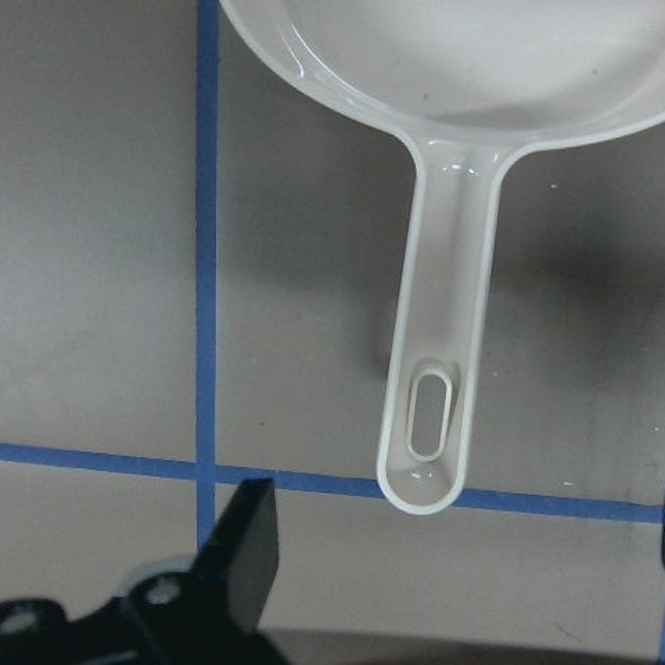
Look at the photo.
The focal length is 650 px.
Looking at the wrist feed, should the fingers be moved up or down to point at the dustpan handle at (435, 359)?
Up
How much farther forward along the tool axis is the dustpan handle at (435, 359) than the fingertips? No need to be exact.
83mm
distance left right from fingers to the dustpan handle at (435, 359)? No need to be exact.
9mm left
